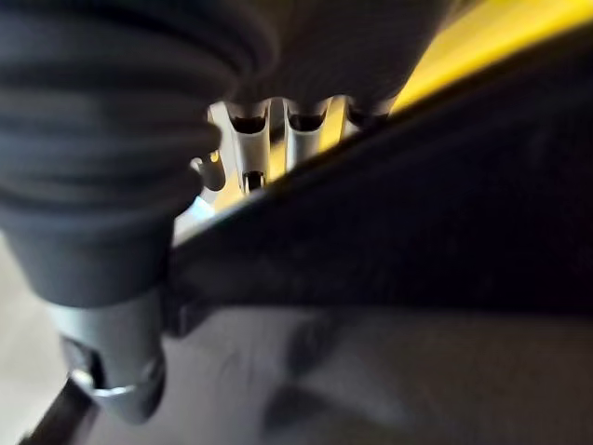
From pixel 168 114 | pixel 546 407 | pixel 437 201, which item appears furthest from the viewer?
pixel 437 201

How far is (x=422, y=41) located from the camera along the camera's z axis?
0.267ft

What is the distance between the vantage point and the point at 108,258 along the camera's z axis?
60 mm

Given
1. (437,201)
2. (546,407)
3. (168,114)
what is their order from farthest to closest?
1. (437,201)
2. (546,407)
3. (168,114)

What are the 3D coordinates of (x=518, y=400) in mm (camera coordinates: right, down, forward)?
(61, 49, 81)

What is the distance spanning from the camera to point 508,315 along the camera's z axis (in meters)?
0.096

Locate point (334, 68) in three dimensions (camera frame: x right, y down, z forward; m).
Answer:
(0.010, -0.043, 0.085)

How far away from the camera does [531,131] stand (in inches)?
4.11

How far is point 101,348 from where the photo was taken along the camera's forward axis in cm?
7.0

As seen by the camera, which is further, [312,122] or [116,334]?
[312,122]

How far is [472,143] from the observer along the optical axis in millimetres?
110

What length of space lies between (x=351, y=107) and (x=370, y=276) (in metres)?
0.065

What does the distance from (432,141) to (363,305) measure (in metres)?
0.067

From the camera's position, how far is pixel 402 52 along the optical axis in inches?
3.27

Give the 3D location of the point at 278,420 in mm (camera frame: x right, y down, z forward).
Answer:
(-7, 74, 107)

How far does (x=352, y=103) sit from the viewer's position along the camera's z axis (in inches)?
4.33

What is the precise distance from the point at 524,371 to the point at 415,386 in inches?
1.18

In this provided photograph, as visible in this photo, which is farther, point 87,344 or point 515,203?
point 515,203

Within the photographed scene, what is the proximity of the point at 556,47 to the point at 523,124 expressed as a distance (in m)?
0.026

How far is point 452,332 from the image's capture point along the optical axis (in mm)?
99

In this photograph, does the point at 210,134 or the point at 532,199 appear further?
the point at 532,199

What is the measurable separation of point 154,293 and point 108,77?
5.0 cm

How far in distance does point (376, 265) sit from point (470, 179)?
45 mm
